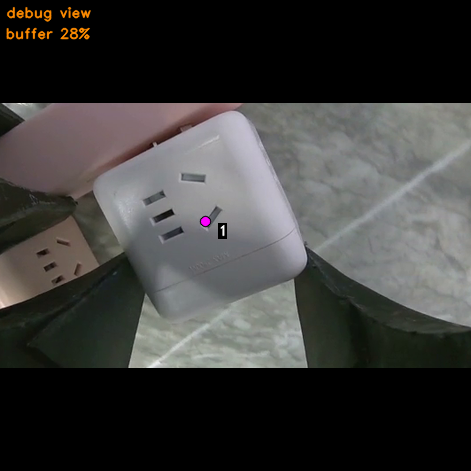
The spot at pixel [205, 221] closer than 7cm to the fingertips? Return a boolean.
True
